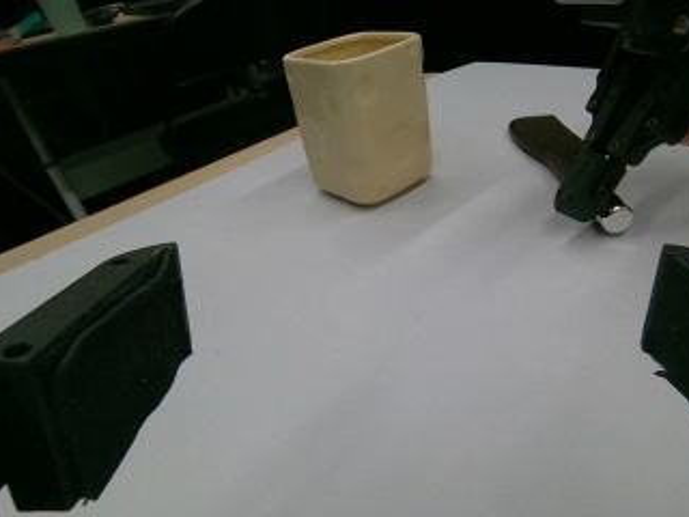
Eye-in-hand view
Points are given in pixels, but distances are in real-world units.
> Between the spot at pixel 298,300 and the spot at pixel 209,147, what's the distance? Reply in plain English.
As the crow flies, the spot at pixel 298,300 to the spot at pixel 209,147 is 106.6 cm.
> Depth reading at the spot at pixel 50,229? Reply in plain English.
From where the picture was taken, the spot at pixel 50,229 is about 171.3 cm away.
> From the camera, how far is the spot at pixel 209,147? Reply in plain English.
In this image, the depth of the spot at pixel 209,147 is roughly 125.2 cm.
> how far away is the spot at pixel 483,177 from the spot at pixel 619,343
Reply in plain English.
From the spot at pixel 619,343 to the spot at pixel 483,177 it is 19.4 cm.
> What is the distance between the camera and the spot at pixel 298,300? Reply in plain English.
The camera depth at the spot at pixel 298,300 is 28.6 cm.
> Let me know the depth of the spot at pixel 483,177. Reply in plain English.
The range from the camera to the spot at pixel 483,177 is 37.3 cm.
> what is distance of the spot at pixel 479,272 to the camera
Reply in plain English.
From where the picture was taken, the spot at pixel 479,272 is about 27.5 cm away.
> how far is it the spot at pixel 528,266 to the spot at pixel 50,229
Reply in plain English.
A string stretched from the spot at pixel 528,266 to the spot at pixel 50,229 would measure 183.6 cm.
